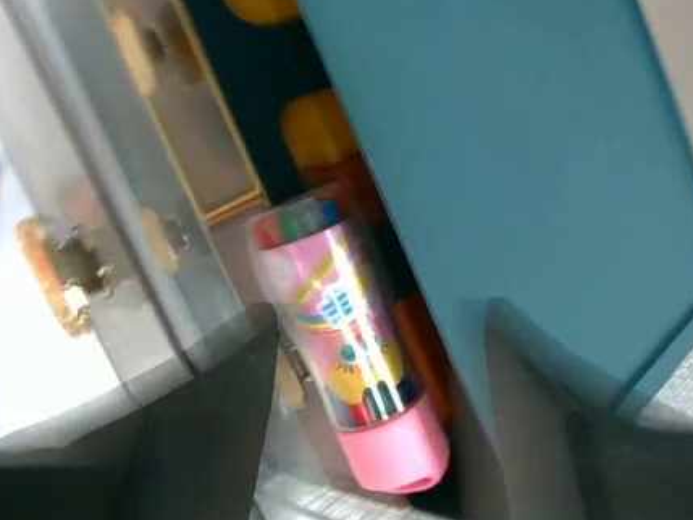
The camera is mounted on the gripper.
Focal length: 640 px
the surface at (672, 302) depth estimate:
321 mm.
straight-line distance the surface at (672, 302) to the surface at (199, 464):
296 mm.
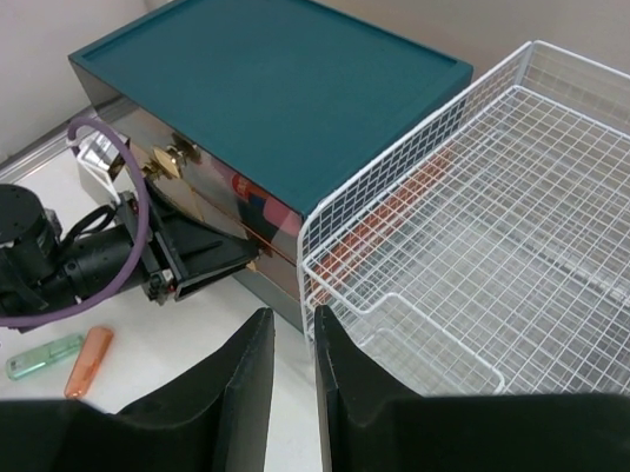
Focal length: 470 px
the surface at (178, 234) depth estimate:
402 mm.
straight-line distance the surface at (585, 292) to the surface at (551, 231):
81 mm.
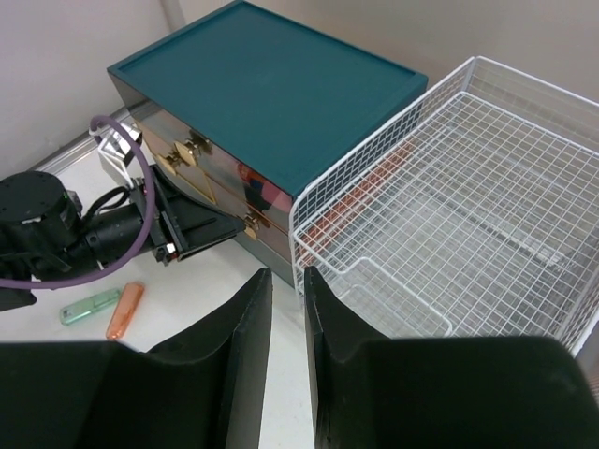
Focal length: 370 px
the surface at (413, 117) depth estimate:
391 mm.
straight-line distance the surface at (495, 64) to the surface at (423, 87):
80 mm.
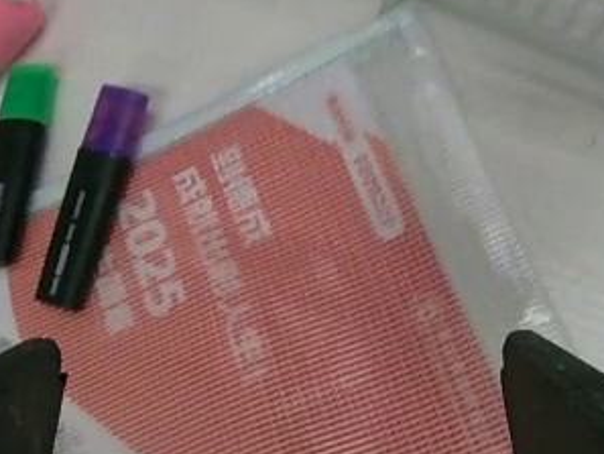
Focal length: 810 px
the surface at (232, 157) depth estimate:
367 mm.
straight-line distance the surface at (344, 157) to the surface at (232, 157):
53 mm.
